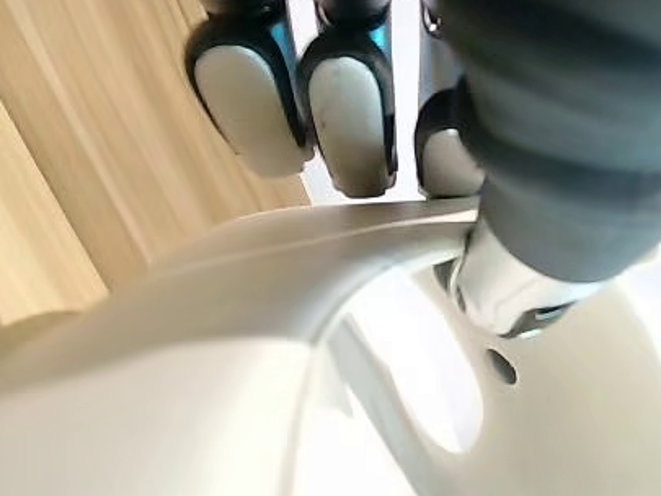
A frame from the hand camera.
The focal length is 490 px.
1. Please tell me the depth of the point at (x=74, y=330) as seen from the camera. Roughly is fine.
The depth is 11 cm.
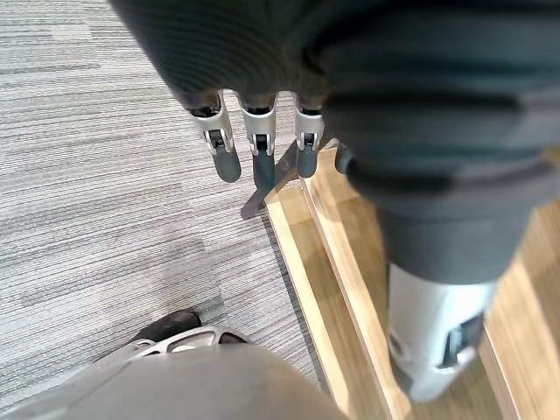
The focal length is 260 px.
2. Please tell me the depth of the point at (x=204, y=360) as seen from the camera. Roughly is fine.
The depth is 17 cm.
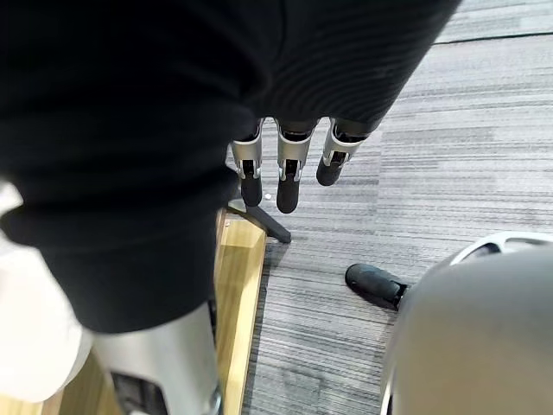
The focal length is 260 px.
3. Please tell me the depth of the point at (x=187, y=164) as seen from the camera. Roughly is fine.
The depth is 5 cm.
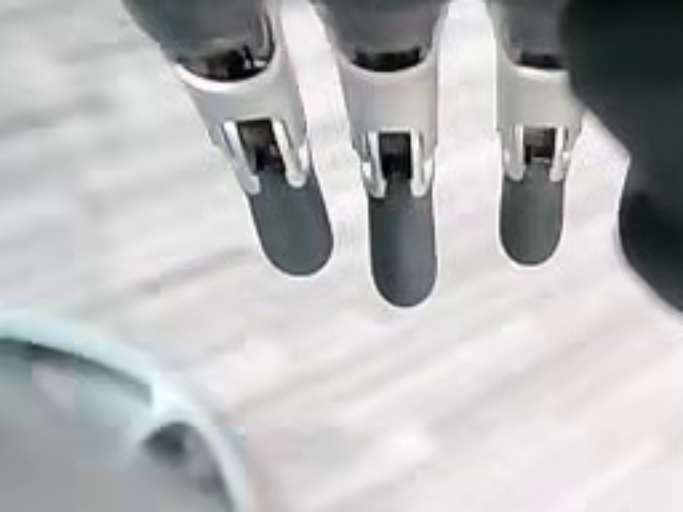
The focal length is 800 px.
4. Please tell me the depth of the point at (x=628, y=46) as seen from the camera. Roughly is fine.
The depth is 5 cm.
